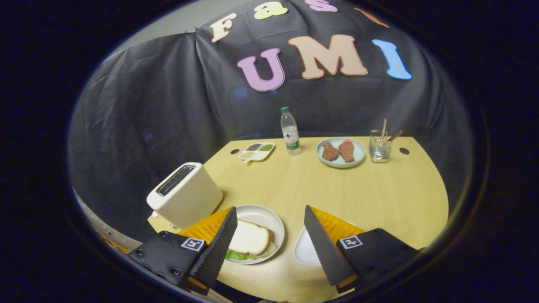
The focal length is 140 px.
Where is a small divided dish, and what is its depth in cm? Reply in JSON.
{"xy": [257, 151], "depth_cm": 66.9}
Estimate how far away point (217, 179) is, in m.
0.544
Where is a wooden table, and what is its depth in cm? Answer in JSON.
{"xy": [379, 198], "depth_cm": 30.2}
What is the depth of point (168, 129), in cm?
65.8
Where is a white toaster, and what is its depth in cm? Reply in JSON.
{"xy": [185, 194], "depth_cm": 30.5}
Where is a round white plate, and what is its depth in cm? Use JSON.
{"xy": [269, 216], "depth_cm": 33.1}
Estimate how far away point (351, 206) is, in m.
0.312
